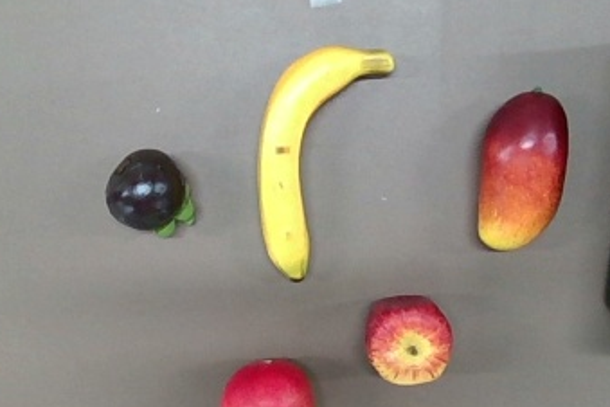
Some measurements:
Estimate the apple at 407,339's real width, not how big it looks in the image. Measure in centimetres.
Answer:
6.5 centimetres
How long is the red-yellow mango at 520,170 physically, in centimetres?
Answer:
11.5 centimetres
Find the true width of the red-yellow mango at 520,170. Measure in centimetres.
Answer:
6.2 centimetres
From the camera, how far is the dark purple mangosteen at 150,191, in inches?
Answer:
20.4 inches
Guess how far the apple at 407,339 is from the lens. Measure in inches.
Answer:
20.6 inches
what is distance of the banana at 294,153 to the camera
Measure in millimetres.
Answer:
530 millimetres
